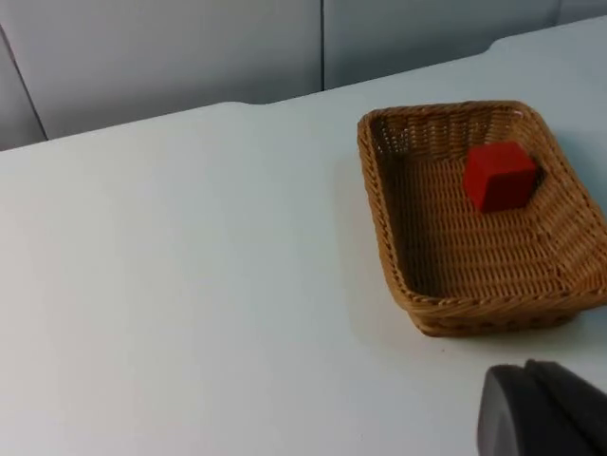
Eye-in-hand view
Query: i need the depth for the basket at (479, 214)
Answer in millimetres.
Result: 615 millimetres
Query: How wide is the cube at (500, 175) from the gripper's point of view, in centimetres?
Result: 7.6 centimetres
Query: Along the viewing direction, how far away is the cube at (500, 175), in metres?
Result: 0.586 metres
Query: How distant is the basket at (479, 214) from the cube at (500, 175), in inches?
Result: 1.9 inches
